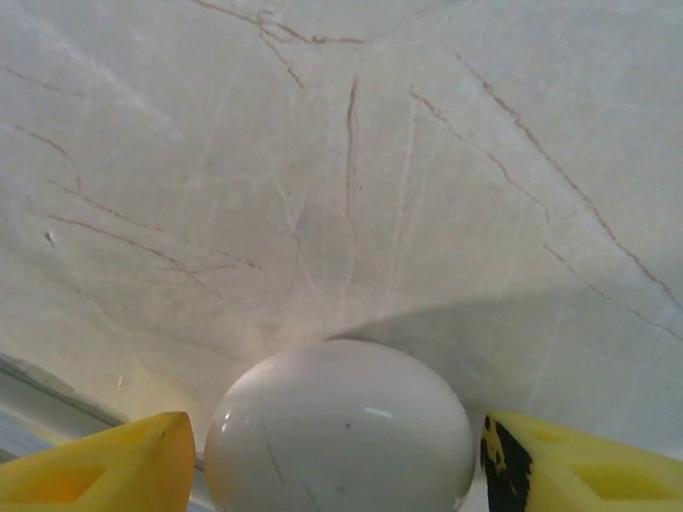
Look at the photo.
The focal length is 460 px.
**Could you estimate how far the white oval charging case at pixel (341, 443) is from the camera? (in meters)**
0.076 m

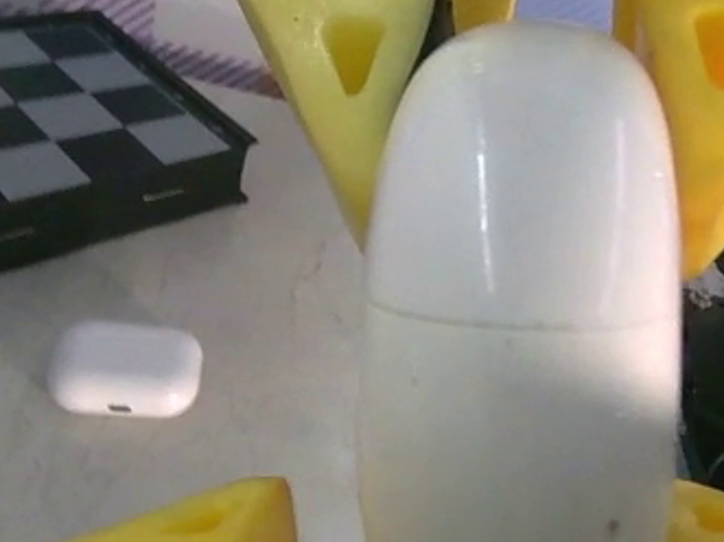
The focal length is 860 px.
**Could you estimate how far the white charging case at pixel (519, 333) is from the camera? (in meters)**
0.061 m

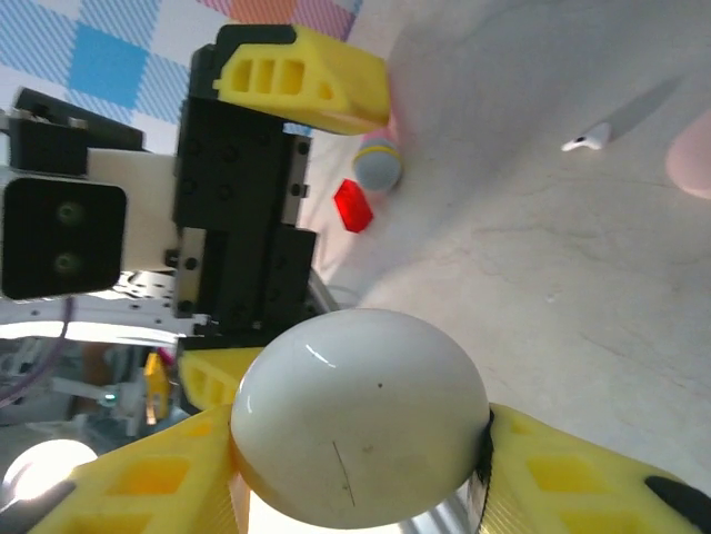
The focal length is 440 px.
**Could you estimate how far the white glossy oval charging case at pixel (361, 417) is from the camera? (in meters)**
0.071 m

